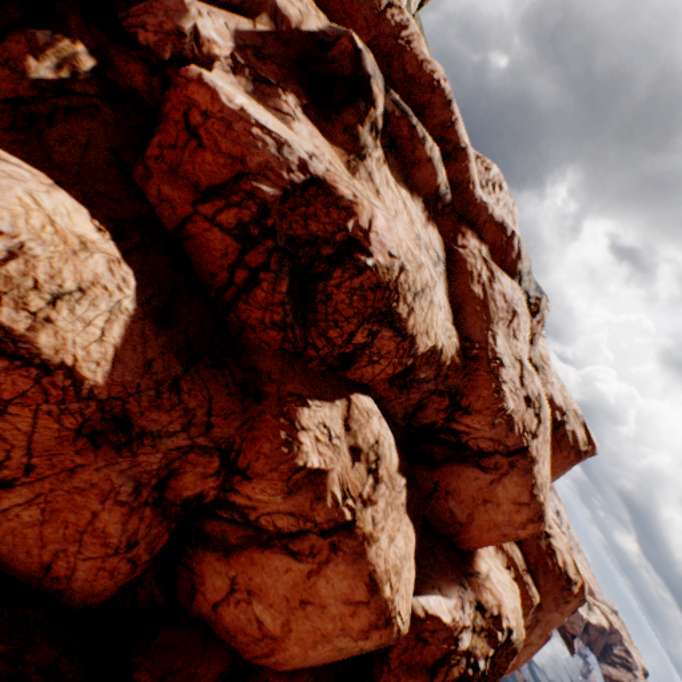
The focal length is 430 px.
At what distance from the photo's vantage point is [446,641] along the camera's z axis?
27730 millimetres

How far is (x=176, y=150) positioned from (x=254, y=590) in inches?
882

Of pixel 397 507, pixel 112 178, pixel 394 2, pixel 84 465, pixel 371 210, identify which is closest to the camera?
pixel 84 465

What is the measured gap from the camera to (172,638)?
22737 mm

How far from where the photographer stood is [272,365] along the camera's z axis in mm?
21602

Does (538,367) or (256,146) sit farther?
(538,367)

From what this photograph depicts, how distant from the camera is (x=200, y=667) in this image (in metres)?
22.4

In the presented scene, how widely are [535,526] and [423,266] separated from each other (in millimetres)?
23268

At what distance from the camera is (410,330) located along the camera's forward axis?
75.5 feet

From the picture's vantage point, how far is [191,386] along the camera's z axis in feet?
61.8

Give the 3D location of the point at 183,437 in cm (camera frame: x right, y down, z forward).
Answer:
(-698, 431, 1943)

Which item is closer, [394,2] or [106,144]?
[106,144]

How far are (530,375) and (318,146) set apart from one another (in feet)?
73.4

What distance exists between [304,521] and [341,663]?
1385 cm

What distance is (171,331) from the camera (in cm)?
1813

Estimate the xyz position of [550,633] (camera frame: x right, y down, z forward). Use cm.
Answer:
(2529, 3517, 4946)

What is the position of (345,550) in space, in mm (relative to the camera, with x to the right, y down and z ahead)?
(263, 10865, 21955)

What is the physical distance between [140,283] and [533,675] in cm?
9302

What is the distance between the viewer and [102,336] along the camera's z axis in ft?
51.0

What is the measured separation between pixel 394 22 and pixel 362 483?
3349 cm

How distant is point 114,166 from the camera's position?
19535 mm

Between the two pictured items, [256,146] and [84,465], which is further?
[256,146]

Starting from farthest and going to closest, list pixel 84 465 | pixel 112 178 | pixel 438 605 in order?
1. pixel 438 605
2. pixel 112 178
3. pixel 84 465
